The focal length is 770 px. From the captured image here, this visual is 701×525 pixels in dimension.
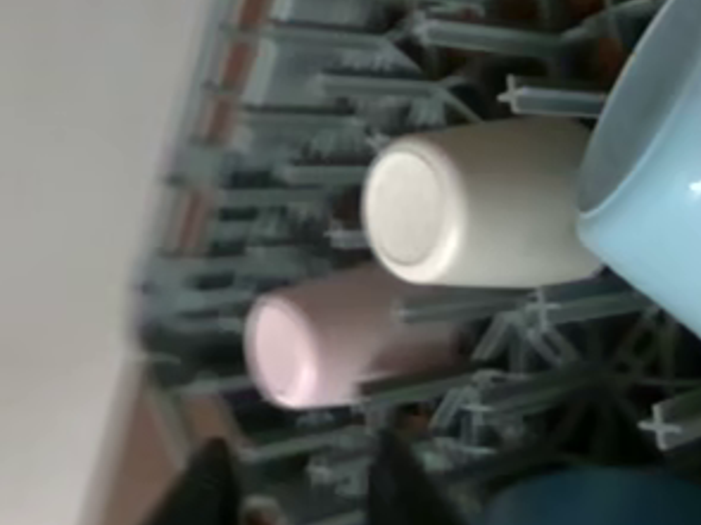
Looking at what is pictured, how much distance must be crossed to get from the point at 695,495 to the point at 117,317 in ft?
2.00

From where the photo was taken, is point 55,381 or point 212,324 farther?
point 55,381

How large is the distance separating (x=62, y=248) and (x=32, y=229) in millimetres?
37

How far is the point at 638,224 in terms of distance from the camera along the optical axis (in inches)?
8.23

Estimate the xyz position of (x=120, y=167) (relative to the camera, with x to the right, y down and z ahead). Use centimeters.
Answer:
(-19.8, -8.1, 64.4)

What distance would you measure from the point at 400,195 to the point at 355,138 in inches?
7.12

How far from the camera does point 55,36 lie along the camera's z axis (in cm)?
53.7

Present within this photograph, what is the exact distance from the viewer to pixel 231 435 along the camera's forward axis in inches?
20.50

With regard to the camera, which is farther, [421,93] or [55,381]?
[55,381]

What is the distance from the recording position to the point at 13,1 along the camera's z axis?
0.51m

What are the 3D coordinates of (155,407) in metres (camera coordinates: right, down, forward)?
(-0.134, 0.098, 0.523)

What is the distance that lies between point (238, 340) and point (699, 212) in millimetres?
425

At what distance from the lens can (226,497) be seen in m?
0.08

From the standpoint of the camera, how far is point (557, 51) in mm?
347

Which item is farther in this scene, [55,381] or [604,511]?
[55,381]

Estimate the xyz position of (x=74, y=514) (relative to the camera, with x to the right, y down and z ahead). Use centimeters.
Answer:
(-34.7, 31.6, 96.0)

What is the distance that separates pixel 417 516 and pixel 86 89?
570mm

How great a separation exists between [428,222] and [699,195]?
108 mm

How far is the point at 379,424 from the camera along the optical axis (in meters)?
0.46

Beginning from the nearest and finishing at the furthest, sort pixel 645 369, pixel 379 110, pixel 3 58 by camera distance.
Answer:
pixel 645 369 < pixel 379 110 < pixel 3 58

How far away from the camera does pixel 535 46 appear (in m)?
0.34

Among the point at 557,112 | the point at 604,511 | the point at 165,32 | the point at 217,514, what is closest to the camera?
the point at 217,514

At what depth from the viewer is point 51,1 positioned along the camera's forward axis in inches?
20.42
